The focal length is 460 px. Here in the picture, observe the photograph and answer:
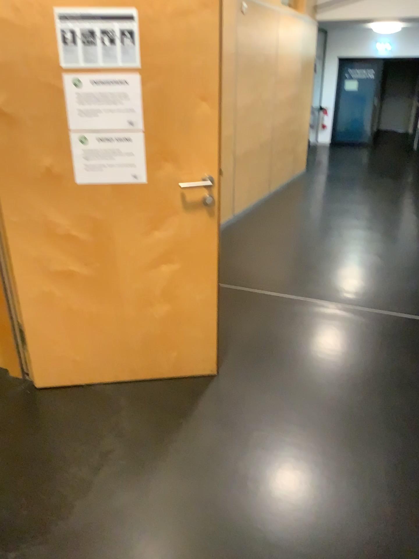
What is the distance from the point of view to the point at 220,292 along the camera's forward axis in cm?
325

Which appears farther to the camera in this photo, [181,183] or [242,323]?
[242,323]

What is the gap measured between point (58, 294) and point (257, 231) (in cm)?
275

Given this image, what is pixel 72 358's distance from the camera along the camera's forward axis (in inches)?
91.8

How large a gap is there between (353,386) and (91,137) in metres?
1.70

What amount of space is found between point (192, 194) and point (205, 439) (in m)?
1.07

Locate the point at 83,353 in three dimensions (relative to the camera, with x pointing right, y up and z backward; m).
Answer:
(-0.63, -0.40, -2.33)

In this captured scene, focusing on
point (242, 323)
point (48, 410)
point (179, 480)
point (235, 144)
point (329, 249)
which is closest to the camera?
point (179, 480)

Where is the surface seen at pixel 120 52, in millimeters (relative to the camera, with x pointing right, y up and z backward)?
(-337, 840, -1766)

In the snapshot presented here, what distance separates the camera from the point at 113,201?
6.61 ft

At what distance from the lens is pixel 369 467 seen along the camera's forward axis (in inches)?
73.7

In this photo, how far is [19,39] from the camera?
1.72m

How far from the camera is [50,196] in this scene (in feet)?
6.49

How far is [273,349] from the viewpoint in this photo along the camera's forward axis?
104 inches

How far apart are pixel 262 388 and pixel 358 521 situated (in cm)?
78

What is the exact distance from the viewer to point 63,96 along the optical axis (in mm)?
1811

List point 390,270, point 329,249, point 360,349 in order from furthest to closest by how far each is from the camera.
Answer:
point 329,249
point 390,270
point 360,349

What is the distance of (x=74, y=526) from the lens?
1.63 metres

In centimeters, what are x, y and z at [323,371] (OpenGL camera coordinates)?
(60, -51, -244)

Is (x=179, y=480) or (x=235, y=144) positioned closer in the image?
(x=179, y=480)

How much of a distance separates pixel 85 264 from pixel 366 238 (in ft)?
10.4

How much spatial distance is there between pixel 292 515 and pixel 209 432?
512mm

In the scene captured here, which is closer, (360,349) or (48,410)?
(48,410)
